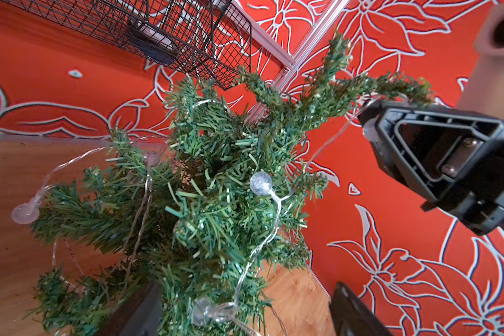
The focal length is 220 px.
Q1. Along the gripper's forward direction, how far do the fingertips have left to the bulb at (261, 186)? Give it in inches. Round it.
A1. 3 inches.

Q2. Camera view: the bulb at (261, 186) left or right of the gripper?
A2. Right.

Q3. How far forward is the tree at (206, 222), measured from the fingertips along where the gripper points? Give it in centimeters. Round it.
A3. 5 centimeters.

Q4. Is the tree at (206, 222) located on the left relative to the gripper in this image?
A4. Yes.

